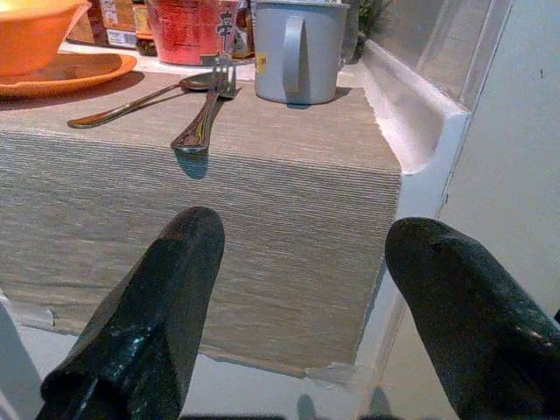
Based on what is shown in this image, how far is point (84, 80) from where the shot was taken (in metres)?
0.290

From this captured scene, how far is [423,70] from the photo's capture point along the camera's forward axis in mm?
274

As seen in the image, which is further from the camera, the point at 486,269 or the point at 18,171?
the point at 18,171

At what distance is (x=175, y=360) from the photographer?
65 millimetres

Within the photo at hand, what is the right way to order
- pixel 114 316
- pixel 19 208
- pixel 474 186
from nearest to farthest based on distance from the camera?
pixel 114 316 → pixel 474 186 → pixel 19 208

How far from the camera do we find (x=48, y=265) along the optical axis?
28.0 centimetres

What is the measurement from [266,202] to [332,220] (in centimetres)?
4.1

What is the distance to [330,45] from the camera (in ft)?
0.995

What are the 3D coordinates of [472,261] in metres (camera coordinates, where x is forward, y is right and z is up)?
(0.072, 0.038, -0.011)

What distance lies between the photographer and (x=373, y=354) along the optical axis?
11.51 inches

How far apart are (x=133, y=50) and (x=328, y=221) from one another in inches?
21.79

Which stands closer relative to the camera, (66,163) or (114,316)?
(114,316)

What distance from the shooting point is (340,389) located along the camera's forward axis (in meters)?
0.319

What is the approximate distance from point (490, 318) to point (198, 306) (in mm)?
56

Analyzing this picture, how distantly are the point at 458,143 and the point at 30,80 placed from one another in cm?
34.4

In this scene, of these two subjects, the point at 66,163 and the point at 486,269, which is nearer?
the point at 486,269

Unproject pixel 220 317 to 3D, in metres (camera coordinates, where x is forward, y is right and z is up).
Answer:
(0.282, -0.050, -0.087)

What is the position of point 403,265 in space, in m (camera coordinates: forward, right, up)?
(0.095, 0.032, -0.016)

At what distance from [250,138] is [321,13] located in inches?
5.18

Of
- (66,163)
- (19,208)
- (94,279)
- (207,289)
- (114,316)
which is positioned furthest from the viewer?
(94,279)

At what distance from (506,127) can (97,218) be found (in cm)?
25.2

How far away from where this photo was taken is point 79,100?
289mm

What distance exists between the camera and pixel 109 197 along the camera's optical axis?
233 mm
